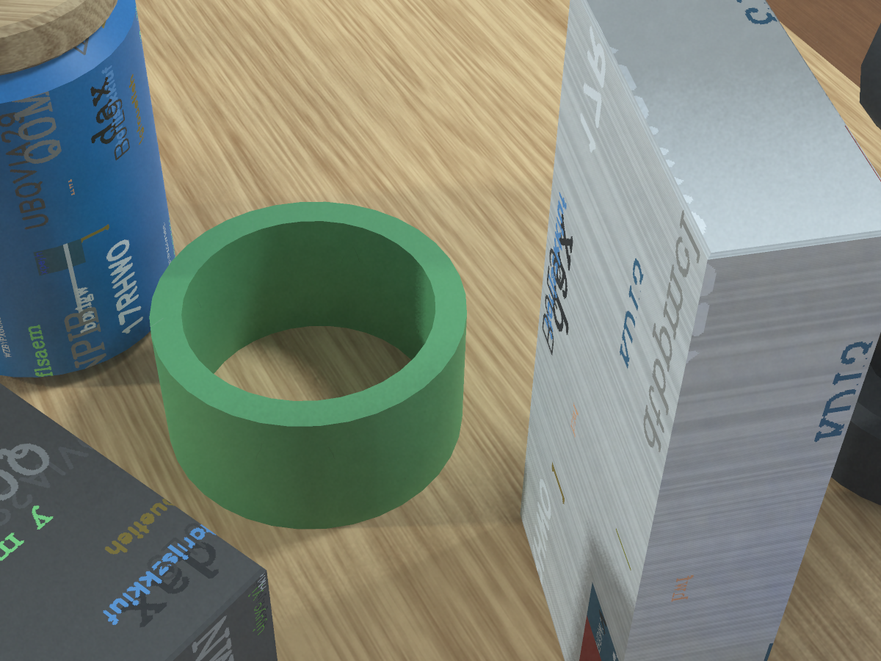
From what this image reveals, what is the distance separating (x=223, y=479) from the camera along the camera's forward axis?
0.427 m

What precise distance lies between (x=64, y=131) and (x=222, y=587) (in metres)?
0.181

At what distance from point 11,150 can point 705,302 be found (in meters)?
0.227

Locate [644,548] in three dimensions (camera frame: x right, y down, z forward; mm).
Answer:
(44, 47, 307)

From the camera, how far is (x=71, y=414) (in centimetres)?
46.3

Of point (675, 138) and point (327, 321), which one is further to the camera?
point (327, 321)

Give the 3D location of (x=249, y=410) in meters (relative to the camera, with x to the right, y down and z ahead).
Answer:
(-0.053, 0.022, 0.403)

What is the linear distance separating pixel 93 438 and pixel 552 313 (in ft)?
0.566

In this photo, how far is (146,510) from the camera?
11.20 inches

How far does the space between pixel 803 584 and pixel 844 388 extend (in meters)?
0.160

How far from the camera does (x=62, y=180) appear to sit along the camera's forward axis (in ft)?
1.362

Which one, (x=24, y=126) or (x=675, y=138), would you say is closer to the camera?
(x=675, y=138)

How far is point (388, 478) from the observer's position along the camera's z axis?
0.427 meters

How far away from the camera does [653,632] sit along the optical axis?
33.1 centimetres

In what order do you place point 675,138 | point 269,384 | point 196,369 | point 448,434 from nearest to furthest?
point 675,138
point 196,369
point 448,434
point 269,384

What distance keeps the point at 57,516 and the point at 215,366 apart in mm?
194

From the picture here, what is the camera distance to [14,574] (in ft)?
0.897

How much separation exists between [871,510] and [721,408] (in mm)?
189

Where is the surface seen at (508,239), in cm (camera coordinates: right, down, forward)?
(2.5, -3.3, 52.5)

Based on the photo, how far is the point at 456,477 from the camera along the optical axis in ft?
1.470

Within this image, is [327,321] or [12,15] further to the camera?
[327,321]

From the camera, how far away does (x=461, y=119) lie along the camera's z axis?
0.573 m

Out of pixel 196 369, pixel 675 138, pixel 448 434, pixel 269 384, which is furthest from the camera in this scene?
pixel 269 384
